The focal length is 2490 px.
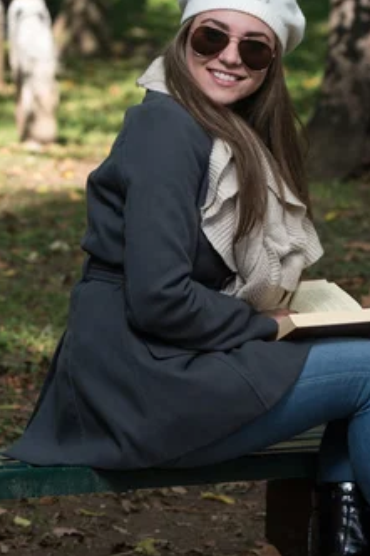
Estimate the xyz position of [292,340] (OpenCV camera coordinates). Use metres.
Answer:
(0.27, 0.16, 6.31)

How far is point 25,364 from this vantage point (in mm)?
10332

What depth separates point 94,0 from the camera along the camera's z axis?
26295 mm

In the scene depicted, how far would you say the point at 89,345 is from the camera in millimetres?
6182

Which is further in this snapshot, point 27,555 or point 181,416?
point 27,555

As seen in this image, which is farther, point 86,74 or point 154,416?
point 86,74

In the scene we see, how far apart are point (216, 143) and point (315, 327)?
52 centimetres

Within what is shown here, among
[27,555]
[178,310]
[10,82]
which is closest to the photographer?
[178,310]

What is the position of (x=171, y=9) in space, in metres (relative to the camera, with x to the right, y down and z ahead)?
(-0.16, -3.31, 30.77)

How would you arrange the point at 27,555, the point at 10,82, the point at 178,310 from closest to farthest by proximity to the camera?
the point at 178,310, the point at 27,555, the point at 10,82

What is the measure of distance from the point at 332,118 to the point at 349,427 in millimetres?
10101

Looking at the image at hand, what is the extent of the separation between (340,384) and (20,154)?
1130cm

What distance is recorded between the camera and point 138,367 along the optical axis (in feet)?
19.9

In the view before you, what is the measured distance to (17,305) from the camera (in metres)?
11.5

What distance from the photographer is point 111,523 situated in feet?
27.6

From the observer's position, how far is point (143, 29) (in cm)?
2863

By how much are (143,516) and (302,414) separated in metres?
2.40

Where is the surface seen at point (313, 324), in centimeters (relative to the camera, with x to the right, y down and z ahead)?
(32, 11, 620)

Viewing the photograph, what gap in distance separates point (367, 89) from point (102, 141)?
3035 millimetres

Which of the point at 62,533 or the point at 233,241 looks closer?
the point at 233,241

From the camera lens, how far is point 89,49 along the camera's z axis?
26289 mm

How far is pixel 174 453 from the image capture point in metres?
6.09

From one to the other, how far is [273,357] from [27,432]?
0.70 metres
